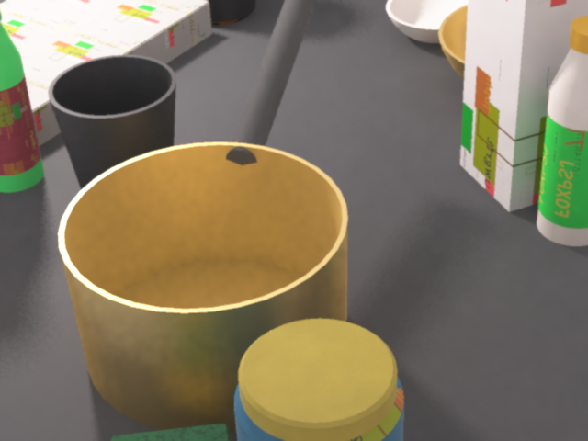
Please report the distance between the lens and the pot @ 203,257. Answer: It's about 0.815 meters away.
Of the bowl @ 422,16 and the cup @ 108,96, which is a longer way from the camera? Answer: I'd go with the bowl.
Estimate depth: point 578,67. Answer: Roughly 0.752 meters from the viewpoint.
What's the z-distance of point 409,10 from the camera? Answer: Maybe 1.099 meters.
